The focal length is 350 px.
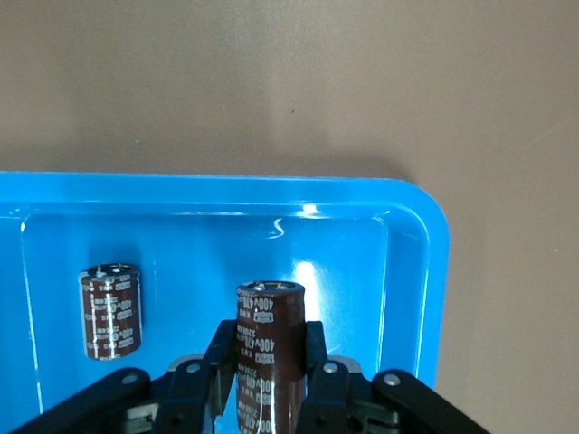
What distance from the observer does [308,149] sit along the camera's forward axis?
0.21 m

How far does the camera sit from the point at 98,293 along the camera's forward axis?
0.18 m

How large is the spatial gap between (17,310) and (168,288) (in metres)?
0.09

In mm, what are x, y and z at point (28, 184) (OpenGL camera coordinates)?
(-126, 17, -165)

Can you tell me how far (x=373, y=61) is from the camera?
0.20 m

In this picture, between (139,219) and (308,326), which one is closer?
(308,326)

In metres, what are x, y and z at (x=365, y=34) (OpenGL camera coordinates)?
(0.042, 0.106, -0.198)

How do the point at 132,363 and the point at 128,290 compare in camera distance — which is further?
the point at 132,363

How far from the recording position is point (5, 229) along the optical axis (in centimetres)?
18.8

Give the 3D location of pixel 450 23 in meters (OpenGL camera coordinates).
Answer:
(0.092, 0.114, -0.201)

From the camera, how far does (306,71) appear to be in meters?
0.20

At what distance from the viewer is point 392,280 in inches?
8.58

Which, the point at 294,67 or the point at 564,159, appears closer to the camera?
the point at 294,67

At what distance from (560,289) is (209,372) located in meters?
0.24

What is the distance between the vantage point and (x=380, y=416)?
0.344 feet

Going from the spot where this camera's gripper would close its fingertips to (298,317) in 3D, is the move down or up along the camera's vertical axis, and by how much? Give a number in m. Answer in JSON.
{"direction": "up", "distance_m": 0.023}

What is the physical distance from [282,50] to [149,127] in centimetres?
8.6

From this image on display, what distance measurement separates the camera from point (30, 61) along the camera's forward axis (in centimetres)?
18.6

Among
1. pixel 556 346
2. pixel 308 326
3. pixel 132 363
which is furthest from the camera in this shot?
pixel 556 346

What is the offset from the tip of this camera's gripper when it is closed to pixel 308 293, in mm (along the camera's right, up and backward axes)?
(20, 17, -55)

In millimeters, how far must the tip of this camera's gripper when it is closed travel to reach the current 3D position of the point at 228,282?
62

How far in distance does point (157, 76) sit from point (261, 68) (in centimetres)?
5.7

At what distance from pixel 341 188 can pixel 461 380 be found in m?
0.17

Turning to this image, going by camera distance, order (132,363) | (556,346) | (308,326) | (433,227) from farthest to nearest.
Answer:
(556,346) → (132,363) → (433,227) → (308,326)

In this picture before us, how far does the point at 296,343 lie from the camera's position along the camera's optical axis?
141 millimetres

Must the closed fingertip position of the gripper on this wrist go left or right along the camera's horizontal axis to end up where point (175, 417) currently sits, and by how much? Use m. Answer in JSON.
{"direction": "left", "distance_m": 0.019}

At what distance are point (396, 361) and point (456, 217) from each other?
0.10 m
